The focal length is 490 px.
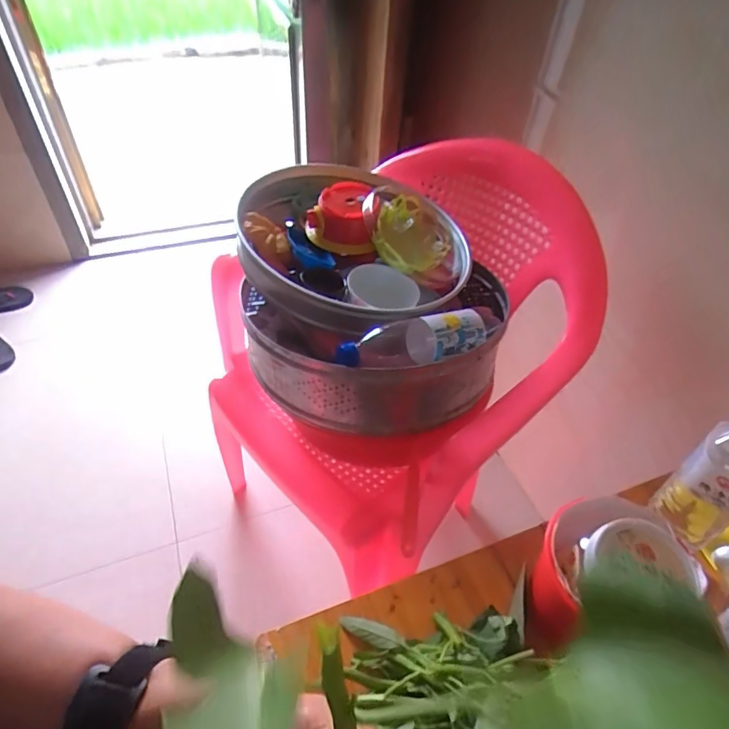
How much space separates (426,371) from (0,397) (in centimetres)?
128.0

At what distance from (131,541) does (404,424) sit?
0.80 m

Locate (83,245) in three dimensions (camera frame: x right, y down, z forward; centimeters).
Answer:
(-99.0, -42.1, 171.8)

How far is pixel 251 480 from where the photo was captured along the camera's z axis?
114.1 centimetres

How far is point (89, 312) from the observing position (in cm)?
143.9

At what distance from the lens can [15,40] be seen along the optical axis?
1.44m

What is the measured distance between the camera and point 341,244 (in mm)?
742

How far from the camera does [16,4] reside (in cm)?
148.5

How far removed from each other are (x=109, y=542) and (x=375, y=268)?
904mm

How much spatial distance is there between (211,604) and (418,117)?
3.870 feet

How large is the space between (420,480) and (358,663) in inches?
8.44

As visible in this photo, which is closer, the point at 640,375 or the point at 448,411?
the point at 448,411

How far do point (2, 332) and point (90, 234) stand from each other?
0.51 meters

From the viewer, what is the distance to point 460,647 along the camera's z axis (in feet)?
1.42

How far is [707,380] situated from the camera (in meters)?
0.88

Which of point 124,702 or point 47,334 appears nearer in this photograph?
point 124,702

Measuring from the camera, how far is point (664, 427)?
3.022 feet

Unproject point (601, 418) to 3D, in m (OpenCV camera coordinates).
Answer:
(0.489, 0.111, 1.005)

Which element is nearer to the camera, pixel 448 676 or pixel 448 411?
pixel 448 676

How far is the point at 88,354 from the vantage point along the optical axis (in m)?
1.37

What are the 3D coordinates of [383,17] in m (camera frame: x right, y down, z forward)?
(0.038, -0.718, 1.010)

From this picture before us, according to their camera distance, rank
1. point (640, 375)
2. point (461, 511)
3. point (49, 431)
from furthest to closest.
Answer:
point (49, 431) → point (461, 511) → point (640, 375)

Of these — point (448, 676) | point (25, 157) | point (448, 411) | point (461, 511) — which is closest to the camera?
point (448, 676)
